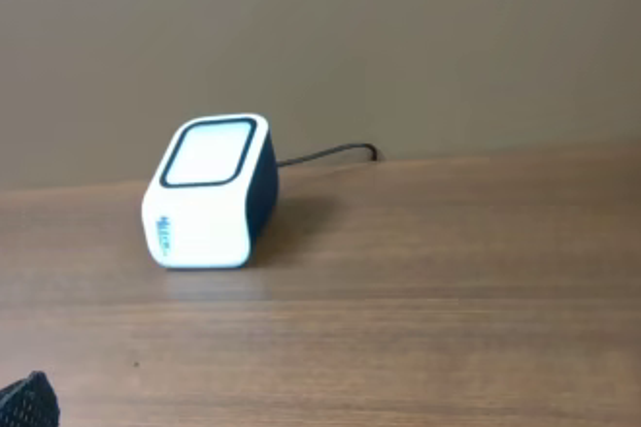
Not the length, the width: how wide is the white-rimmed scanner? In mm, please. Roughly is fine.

The white-rimmed scanner: about 104mm.

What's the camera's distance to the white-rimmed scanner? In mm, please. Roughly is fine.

Roughly 484mm.

